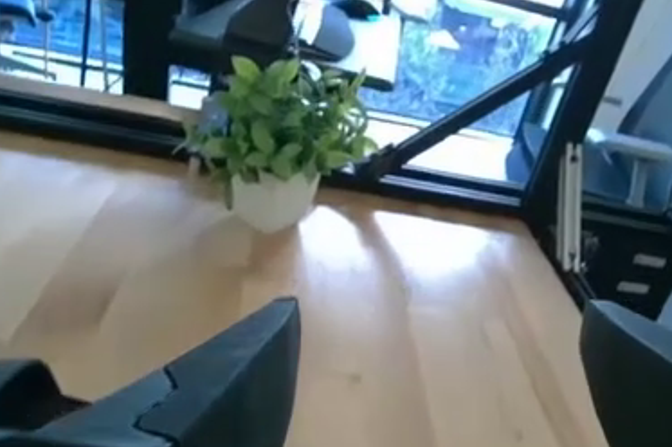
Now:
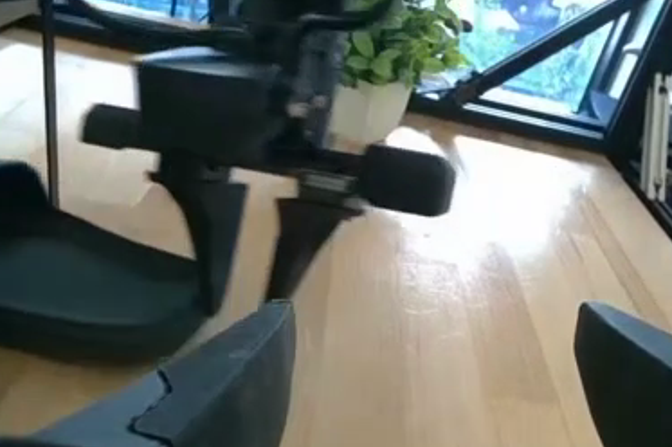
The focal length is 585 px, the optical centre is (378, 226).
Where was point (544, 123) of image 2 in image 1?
[463, 192]
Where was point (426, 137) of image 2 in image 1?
[342, 216]
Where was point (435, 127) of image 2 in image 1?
[351, 202]
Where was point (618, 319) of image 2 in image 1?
on the gripper
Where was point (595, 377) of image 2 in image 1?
on the gripper
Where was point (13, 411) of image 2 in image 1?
out of view
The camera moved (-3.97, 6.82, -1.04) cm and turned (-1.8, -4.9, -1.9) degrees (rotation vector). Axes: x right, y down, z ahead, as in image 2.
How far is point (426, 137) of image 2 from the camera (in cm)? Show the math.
Match in image 1: (342, 216)
Lens distortion: small
Corrected for the turn = (342, 216) rotated by (1.8, 4.9, 1.9) degrees = (393, 197)
Parallax in y = 197 - 137 = 60 px
Pixels from centre = 197 - 226 = -29 px
Depth = (focal length × move down - pixels from centre × move ahead) / parallax = (585 × 6.82 - (-29) × (-1.04)) / 60 = (3989.7 - 30.16) / 60 = 3959.54 / 60 = 66.0 cm
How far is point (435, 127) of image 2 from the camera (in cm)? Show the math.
Match in image 1: (351, 202)
Lens distortion: small
Corrected for the turn = (351, 202) rotated by (1.8, 4.9, 1.9) degrees = (402, 184)
Parallax in y = 184 - 127 = 57 px
Pixels from centre = 184 - 226 = -42 px
Depth = (focal length × move down - pixels from centre × move ahead) / parallax = (585 × 6.82 - (-42) × (-1.04)) / 57 = (3989.7 - 43.68) / 57 = 3946.02 / 57 = 69.2 cm
